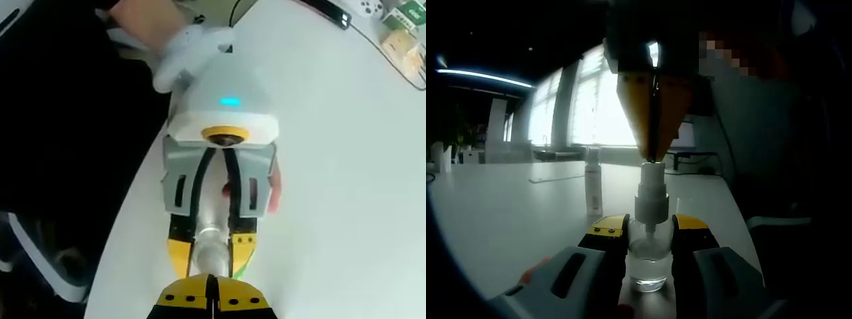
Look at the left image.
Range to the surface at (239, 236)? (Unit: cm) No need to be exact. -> 16 centimetres.
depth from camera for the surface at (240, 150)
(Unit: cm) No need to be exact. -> 16 centimetres.
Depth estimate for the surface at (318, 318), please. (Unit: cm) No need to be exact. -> 20 centimetres.
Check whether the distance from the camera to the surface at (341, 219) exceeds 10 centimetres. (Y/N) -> Y.
